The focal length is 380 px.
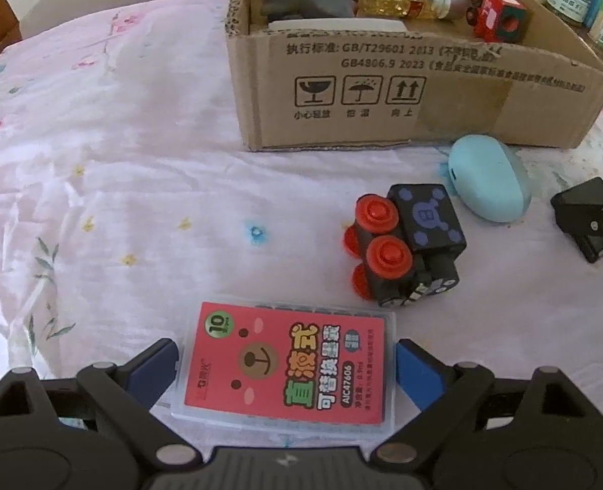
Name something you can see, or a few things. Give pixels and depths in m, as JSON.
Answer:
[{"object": "cardboard box", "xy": [391, 83], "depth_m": 0.172}, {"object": "red bear label", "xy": [290, 364], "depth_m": 0.136}, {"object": "light blue egg-shaped case", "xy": [489, 183], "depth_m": 0.181}]

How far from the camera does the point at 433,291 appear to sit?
16.0 cm

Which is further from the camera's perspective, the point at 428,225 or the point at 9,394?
the point at 428,225

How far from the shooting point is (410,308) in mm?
164

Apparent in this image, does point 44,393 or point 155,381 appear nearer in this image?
point 44,393

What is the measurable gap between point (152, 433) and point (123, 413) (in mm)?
10

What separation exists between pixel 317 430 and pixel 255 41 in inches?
6.27

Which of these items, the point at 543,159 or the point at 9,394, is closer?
the point at 9,394

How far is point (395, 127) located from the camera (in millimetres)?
200

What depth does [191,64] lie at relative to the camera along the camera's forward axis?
251 millimetres

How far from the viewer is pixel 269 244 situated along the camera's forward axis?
178 millimetres

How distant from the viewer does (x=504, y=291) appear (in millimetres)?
170

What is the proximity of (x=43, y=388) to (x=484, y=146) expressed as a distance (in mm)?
229

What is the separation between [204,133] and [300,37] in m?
0.091

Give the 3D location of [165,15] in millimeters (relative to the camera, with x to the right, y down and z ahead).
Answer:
(-128, -222, 295)

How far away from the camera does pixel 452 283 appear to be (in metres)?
0.157

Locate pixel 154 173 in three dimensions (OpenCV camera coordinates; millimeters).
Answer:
(-81, -40, 194)

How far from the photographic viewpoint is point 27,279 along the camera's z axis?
0.156 metres
